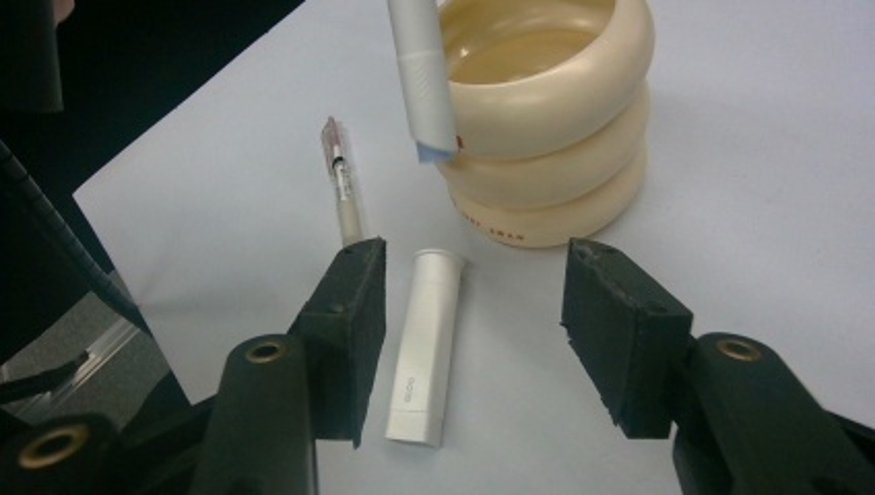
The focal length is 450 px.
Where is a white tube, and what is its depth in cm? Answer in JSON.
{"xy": [413, 425], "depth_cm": 18.3}
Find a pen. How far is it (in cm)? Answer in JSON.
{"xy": [333, 141], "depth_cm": 32.6}
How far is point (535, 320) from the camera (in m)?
0.21
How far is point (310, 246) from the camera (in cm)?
28.6
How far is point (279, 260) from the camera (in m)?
0.29
